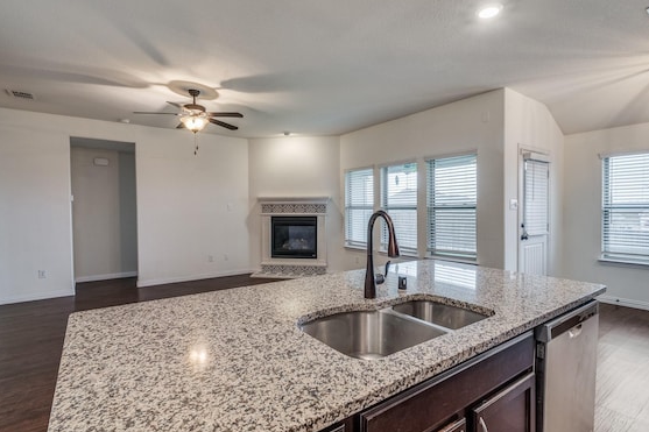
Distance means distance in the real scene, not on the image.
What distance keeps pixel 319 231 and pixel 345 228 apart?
0.51 m

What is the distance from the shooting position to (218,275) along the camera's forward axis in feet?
21.3

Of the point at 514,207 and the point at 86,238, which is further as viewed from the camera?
the point at 86,238

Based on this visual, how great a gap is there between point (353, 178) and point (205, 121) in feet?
9.97

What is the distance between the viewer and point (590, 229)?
472 cm

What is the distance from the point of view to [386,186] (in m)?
5.60

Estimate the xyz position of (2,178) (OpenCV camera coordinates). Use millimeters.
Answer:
(-4579, -528, 4804)

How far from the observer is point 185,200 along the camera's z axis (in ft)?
20.3

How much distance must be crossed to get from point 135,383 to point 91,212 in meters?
6.74

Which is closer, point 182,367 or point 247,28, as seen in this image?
point 182,367

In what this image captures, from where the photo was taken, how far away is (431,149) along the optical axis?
4698mm

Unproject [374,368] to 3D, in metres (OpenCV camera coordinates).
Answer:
(0.14, 0.42, 0.89)

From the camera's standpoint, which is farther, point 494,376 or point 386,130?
point 386,130

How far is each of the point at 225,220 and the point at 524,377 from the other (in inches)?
237

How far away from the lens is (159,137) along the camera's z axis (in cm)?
588

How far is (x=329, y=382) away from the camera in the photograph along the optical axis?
2.70 ft

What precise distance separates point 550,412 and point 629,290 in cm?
436

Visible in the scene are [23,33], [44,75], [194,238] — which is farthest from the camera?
[194,238]

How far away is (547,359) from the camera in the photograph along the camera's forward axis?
1.34 metres

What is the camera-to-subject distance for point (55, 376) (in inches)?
111

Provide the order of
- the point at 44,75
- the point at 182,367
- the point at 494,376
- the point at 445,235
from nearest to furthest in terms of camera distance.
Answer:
the point at 182,367
the point at 494,376
the point at 44,75
the point at 445,235

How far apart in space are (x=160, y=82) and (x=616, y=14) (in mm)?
4217

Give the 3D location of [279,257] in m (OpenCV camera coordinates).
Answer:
(-0.92, 0.85, 6.69)
